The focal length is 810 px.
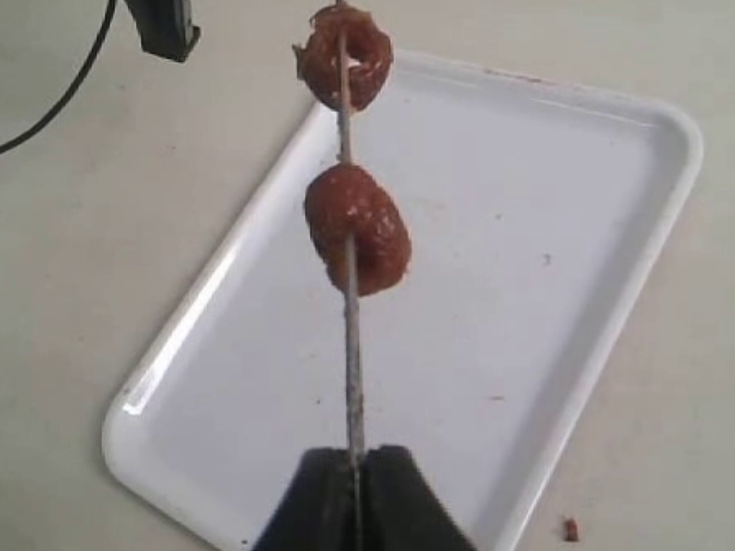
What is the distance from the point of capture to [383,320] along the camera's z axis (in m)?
0.362

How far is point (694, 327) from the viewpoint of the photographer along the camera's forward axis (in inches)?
12.59

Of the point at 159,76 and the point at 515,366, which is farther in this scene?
the point at 159,76

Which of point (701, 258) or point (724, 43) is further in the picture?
point (724, 43)

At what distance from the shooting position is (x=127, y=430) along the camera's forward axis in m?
0.372

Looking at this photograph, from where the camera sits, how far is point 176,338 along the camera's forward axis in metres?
0.389

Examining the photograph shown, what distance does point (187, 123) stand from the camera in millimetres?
470

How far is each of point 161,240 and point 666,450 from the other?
0.269 meters

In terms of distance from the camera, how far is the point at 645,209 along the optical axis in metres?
0.348

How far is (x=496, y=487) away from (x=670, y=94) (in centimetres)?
19.7

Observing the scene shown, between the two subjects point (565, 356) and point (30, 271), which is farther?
point (30, 271)

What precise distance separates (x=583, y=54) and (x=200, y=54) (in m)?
0.231

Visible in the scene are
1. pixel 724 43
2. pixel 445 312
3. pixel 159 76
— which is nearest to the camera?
pixel 445 312

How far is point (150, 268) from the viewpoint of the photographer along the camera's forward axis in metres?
0.424

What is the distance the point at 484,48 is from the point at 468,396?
0.634ft

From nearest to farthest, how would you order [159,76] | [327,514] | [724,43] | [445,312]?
[327,514]
[445,312]
[724,43]
[159,76]

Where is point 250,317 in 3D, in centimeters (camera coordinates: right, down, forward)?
(-5.6, 2.0, 38.7)

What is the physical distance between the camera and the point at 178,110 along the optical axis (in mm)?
479

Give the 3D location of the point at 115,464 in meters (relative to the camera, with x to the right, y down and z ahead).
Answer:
(-0.114, 0.085, 0.362)

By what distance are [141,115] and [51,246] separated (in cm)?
9.6

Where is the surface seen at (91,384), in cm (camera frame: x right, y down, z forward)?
(-13.7, 5.4, 39.8)

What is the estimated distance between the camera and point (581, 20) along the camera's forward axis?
415mm

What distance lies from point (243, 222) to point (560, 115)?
0.535 feet
